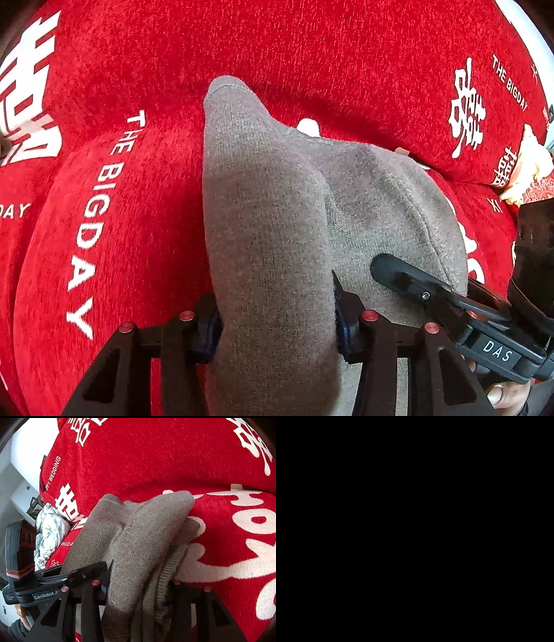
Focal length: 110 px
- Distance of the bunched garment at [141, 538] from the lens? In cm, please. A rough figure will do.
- 9 centimetres
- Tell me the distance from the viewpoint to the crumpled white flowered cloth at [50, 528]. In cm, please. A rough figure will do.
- 55 centimetres
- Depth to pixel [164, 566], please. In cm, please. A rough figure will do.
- 9 centimetres
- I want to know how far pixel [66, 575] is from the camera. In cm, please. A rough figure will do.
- 10 centimetres
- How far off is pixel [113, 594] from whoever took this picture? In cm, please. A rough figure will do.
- 7 centimetres
